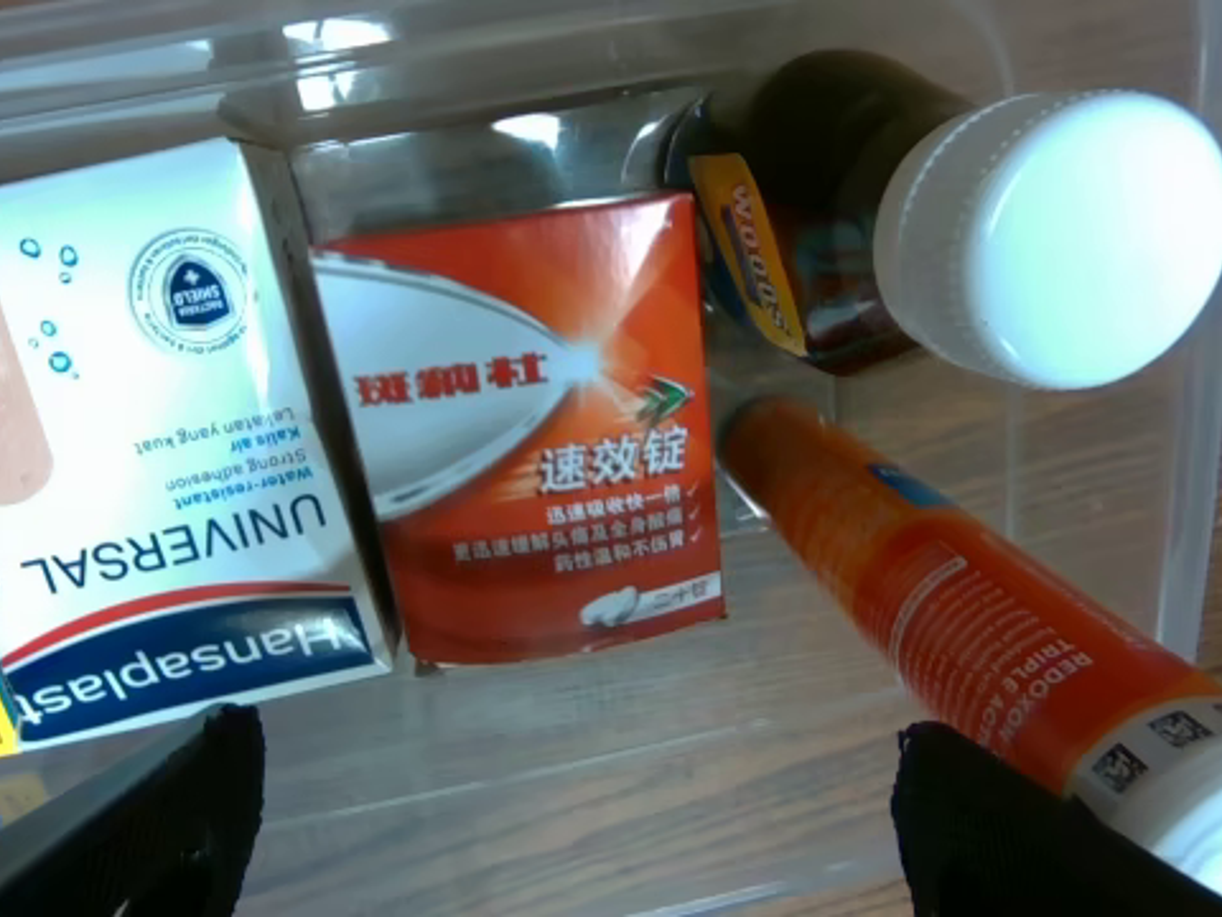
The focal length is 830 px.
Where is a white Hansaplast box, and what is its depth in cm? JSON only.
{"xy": [67, 317], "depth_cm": 14.7}
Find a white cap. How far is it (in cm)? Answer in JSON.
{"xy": [1057, 215], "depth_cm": 8.0}
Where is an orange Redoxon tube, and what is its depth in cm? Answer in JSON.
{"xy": [1022, 663], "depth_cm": 10.3}
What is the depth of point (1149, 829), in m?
0.079
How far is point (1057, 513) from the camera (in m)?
0.224
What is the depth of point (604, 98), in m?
0.179
